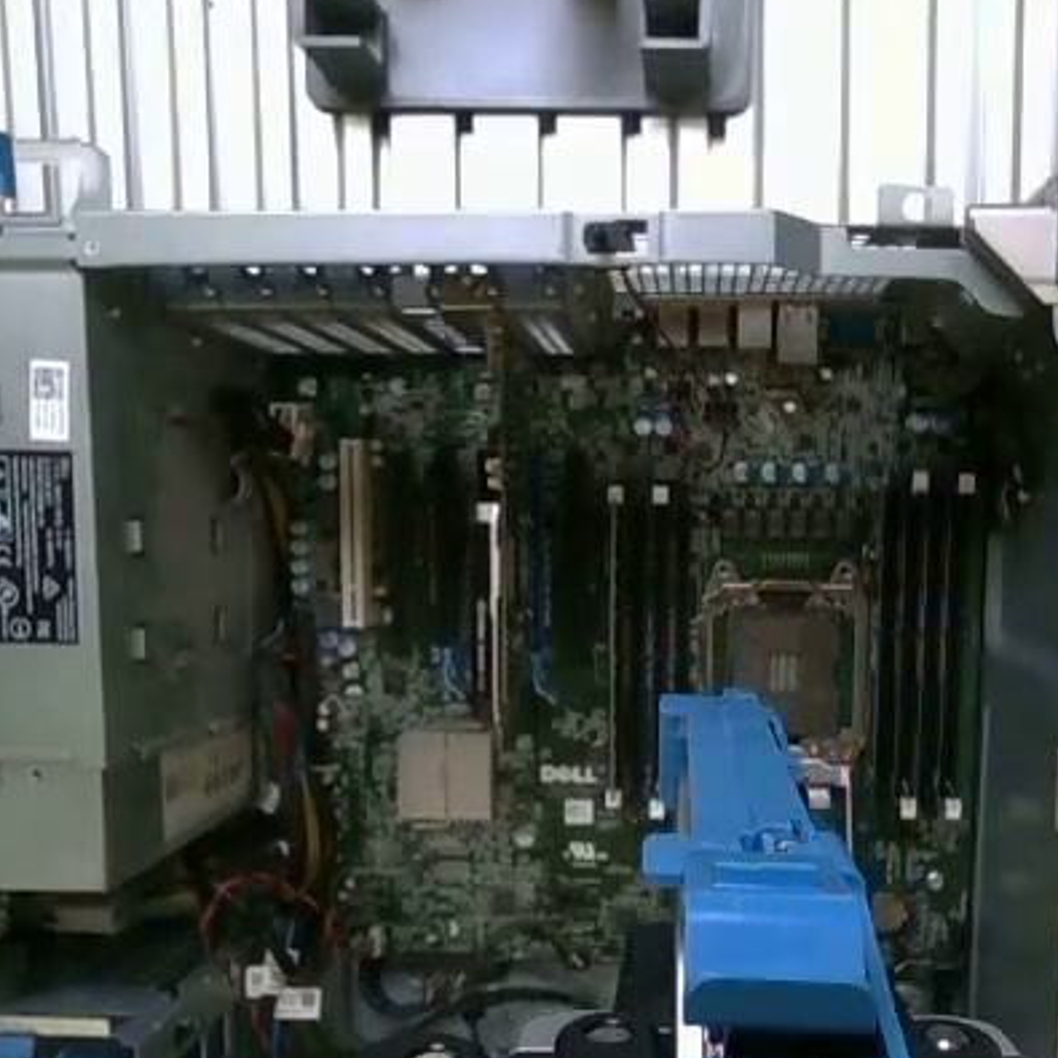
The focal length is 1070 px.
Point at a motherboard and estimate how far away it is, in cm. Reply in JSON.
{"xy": [542, 545], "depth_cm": 49.0}
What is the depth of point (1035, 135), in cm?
48.6
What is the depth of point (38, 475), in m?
0.348
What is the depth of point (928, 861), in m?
0.508
